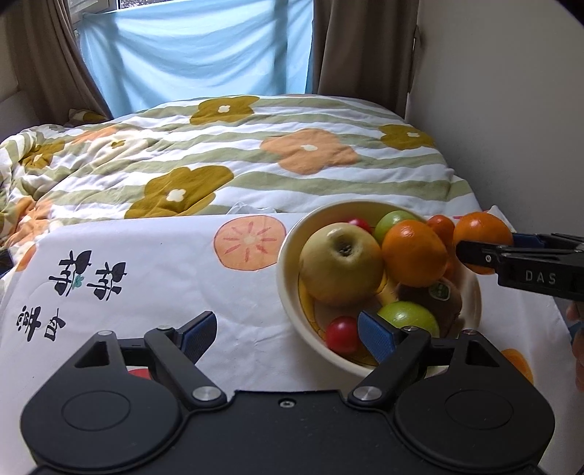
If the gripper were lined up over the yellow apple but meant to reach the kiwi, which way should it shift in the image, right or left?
right
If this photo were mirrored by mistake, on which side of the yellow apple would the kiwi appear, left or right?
left
